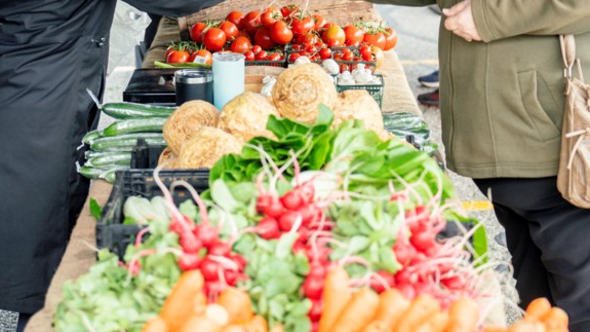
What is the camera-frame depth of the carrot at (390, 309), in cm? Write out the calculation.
Edge pixels: (400, 293), (378, 323)
Actual size parallel to the image plane ≈ 6.1 cm
Apparent size = √((400 - 378)² + (323 - 293)²) = 37 px
Focal length ≈ 1090 px
Distance from the camera = focal length · actual size / apparent size = 1090 · 6.1 / 37 = 179.7 cm
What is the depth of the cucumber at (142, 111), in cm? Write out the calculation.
Edge pixels: (101, 110), (174, 110)
Actual size parallel to the image plane ≈ 20.8 cm
Apparent size = 174 - 101 = 73 px
Distance from the camera = focal length · actual size / apparent size = 1090 · 20.8 / 73 = 310.6 cm
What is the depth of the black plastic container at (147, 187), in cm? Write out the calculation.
Edge pixels: (98, 249), (198, 169)
Actual size parallel to the image plane ≈ 27.5 cm
Apparent size = √((198 - 98)² + (249 - 169)²) = 128 px
Distance from the camera = focal length · actual size / apparent size = 1090 · 27.5 / 128 = 234.2 cm
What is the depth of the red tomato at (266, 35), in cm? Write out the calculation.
Edge pixels: (254, 43), (278, 43)
Actual size parallel to the image plane ≈ 9.9 cm
Apparent size = 278 - 254 = 24 px
Distance from the camera = focal length · actual size / apparent size = 1090 · 9.9 / 24 = 449.6 cm
